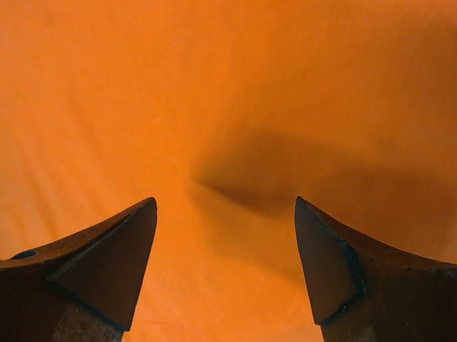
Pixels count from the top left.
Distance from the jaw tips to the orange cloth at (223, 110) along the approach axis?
~3.9 cm
